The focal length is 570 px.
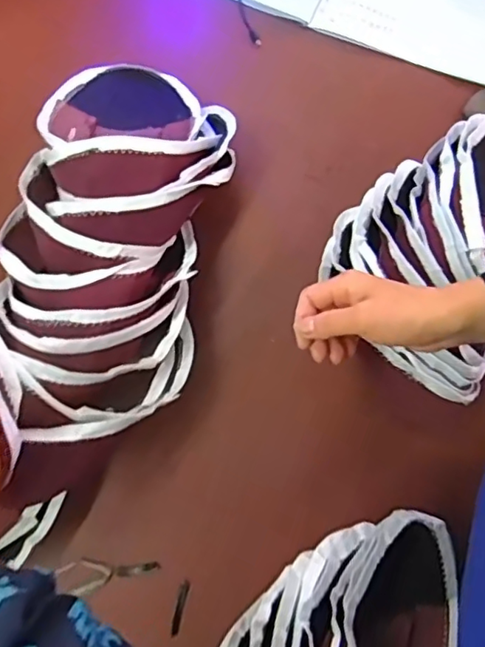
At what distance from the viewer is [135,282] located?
599 millimetres

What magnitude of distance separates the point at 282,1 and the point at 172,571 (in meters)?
0.73

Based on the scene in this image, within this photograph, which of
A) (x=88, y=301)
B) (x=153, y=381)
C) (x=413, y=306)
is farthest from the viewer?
(x=153, y=381)

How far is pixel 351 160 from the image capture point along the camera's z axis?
75.7cm

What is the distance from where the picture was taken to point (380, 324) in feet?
1.54

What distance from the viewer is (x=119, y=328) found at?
576 mm

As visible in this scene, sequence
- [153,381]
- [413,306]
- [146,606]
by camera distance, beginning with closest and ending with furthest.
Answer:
1. [413,306]
2. [153,381]
3. [146,606]

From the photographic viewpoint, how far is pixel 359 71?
733 millimetres

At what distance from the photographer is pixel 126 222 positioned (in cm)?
58.8

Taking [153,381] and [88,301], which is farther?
[153,381]

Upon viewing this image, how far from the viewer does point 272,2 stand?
74.2cm

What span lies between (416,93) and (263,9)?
0.832 feet

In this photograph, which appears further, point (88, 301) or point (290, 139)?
point (290, 139)

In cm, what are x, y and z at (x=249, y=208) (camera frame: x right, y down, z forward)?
(1.0, -15.8, 75.6)

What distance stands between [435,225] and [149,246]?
0.988 ft

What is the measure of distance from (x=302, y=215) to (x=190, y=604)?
1.501ft

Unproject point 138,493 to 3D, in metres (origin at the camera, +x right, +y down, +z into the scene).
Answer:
(-0.114, 0.179, 0.726)

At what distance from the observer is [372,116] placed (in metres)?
0.74

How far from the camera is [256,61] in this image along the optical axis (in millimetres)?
758

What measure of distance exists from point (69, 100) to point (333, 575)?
59.1 centimetres

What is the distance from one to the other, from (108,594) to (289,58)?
26.74 inches

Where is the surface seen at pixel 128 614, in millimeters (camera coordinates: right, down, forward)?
(-115, 290, 709)
